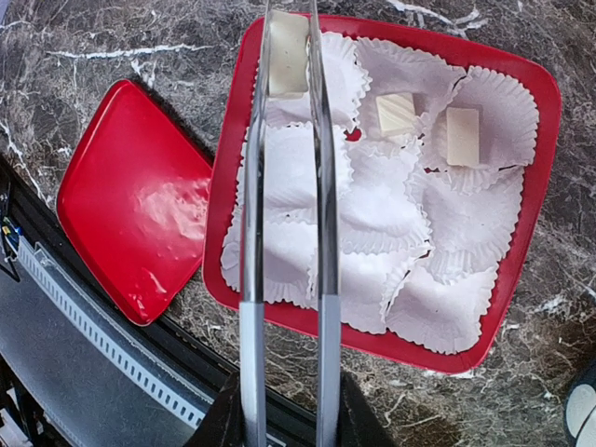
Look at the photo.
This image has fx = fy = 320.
### Tell me the distance from the camera to the spot at <123, 316>. Round it.
approximately 31 cm

### which is deeper the spot at <237, 91> or the spot at <203, 73>
the spot at <203, 73>

### Can you tell how far the spot at <506, 376> is from the camera? Round it.
approximately 20 cm

### camera to the spot at <35, 363> longer than camera to the spot at <305, 179>? Yes or no?
yes

